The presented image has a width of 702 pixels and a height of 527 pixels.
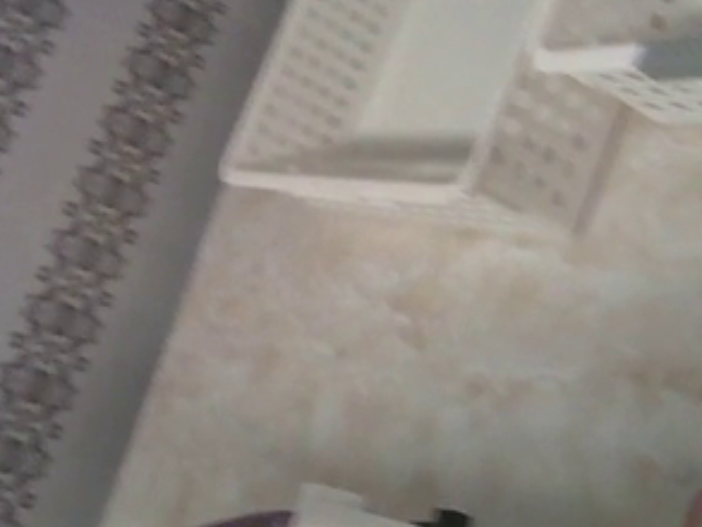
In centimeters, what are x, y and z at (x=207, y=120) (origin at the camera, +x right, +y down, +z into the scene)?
(-13.6, -13.5, 87.8)

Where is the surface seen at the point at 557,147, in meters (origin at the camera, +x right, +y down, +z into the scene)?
(0.096, -0.055, 0.445)

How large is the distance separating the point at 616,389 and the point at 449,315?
123 millimetres

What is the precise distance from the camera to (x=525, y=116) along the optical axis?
42.8 centimetres

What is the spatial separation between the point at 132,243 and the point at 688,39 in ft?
1.921

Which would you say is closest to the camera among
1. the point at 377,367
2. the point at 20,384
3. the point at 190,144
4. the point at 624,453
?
the point at 624,453

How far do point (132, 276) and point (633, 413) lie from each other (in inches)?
20.92

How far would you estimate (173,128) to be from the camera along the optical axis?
858 mm

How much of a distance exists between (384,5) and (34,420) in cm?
43.9

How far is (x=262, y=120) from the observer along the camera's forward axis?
62.9 centimetres

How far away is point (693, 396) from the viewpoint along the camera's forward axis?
15.18 inches

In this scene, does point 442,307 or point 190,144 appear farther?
point 190,144

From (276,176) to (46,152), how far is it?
0.319m

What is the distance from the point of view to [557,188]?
45.1 cm

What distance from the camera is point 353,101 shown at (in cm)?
66.3

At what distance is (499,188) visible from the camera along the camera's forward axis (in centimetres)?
42.7

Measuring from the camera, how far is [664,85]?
40.0 centimetres

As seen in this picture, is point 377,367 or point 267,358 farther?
point 267,358

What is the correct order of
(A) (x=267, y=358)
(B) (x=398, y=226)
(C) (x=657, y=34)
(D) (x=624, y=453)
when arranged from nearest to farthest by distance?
(D) (x=624, y=453), (C) (x=657, y=34), (B) (x=398, y=226), (A) (x=267, y=358)

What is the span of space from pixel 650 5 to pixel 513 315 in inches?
6.39

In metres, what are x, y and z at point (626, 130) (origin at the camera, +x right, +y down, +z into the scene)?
(0.135, -0.066, 0.468)

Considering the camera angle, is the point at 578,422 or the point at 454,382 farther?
the point at 454,382

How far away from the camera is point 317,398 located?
58.3 centimetres
